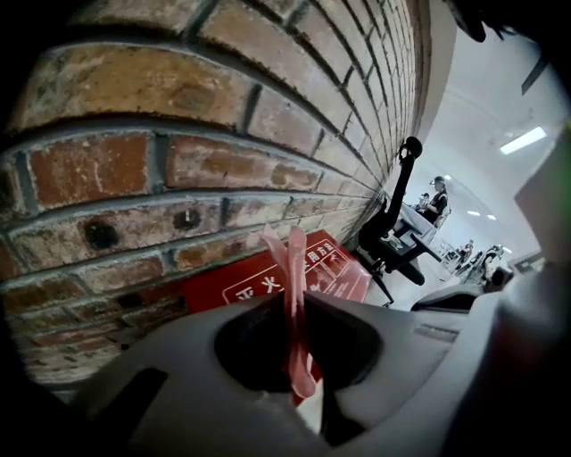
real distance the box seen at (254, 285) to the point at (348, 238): 138 cm
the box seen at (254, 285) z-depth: 17 cm
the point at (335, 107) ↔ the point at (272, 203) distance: 17 cm
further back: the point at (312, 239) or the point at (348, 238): The point at (348, 238)
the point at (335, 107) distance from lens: 15 cm
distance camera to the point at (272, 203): 20 cm
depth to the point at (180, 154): 8 cm
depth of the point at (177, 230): 12 cm
